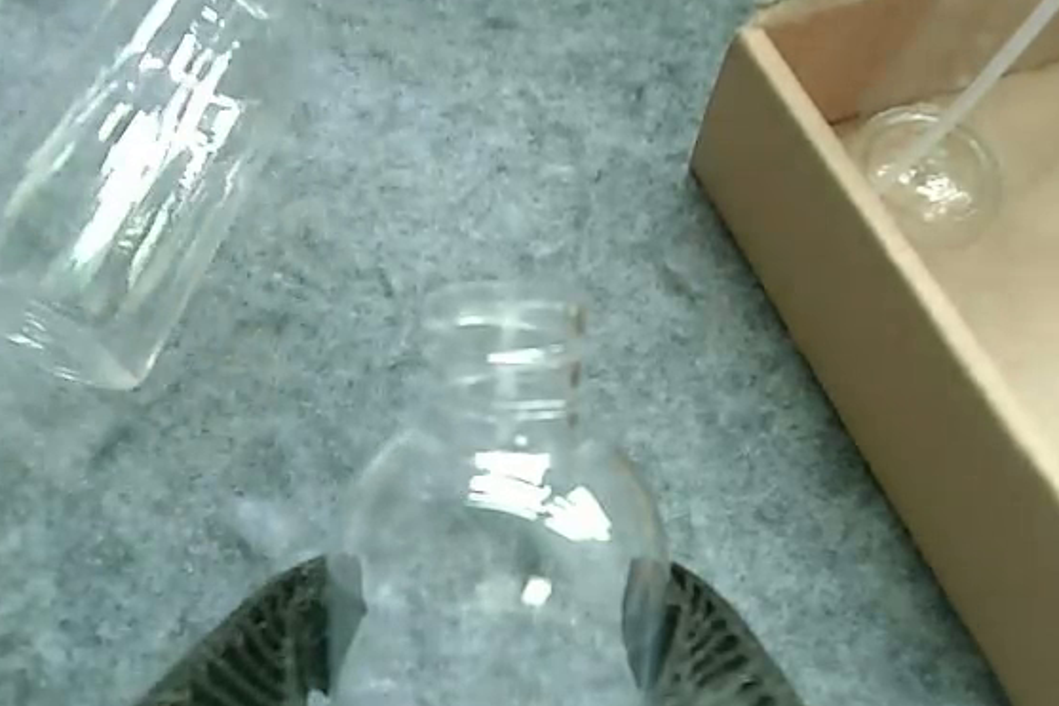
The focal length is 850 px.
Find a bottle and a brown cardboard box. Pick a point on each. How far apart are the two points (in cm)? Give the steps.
Bottle: at (500, 556), depth ≈ 10.8 cm
Brown cardboard box: at (936, 349), depth ≈ 14.6 cm
Offset in the image plane ≈ 8.0 cm
Depth offset = 14.6 - 10.8 = 3.8 cm
Straight-line distance = sqrt(offset in the image plane^2 + depth offset^2) = sqrt(8.0^2 + 3.8^2) = 8.9 cm
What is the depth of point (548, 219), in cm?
19.9
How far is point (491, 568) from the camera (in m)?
0.108
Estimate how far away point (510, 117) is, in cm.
21.0
